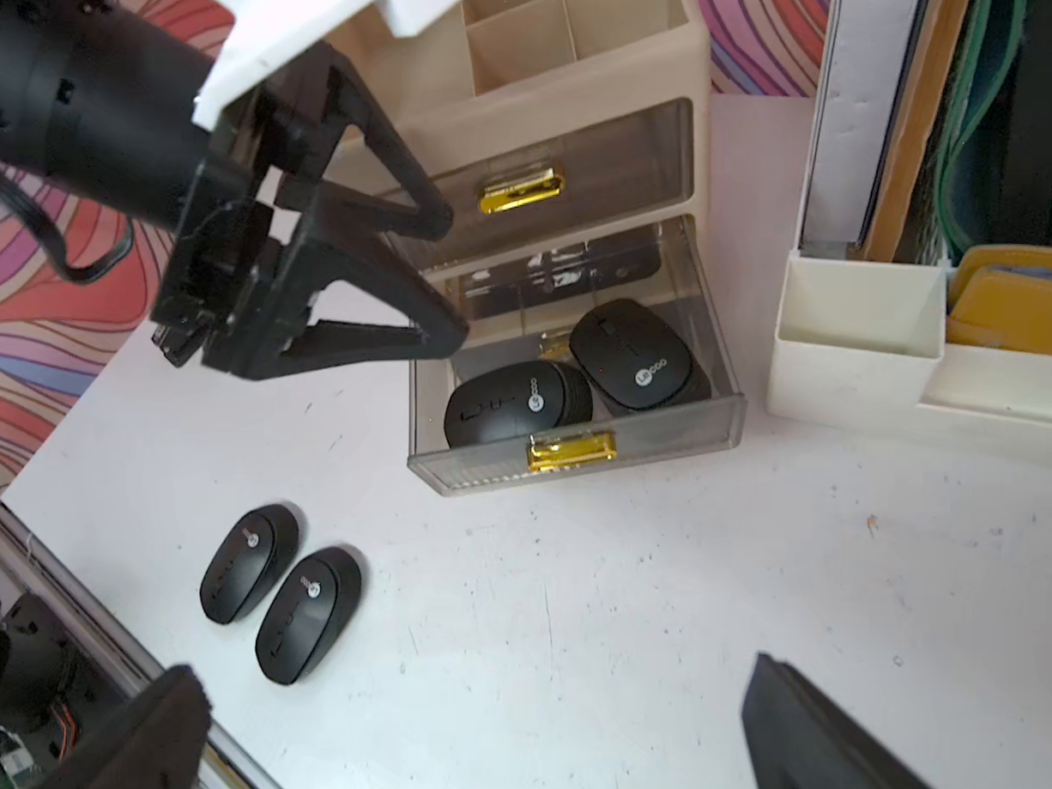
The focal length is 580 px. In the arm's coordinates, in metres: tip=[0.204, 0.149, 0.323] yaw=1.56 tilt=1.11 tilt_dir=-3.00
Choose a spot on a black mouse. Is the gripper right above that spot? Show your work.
Black mouse: at (318, 595)
Going straight down, the gripper lands at: (639, 783)
Error right in the image ≈ -0.224 m
Error up in the image ≈ 0.111 m
Image right, in the arm's axes = (cos(yaw), sin(yaw)) = (cos(1.56), sin(1.56)) = (0.011, 1.000)
Image up, in the arm's axes = (-sin(yaw), cos(yaw)) = (-1.000, 0.011)
Move = error right × image right + error up × image up = -0.224 × (0.011, 1.000) + 0.111 × (-1.000, 0.011) = (-0.113, -0.223) m
Goal = tip + move = (0.204, 0.149) + (-0.113, -0.223) = (0.091, -0.074) m
Distance to move = √((-0.113)² + (-0.223)²) = 0.250 m
Lined up (within 0.02 m)? 0.250 ≥ 0.02, so no
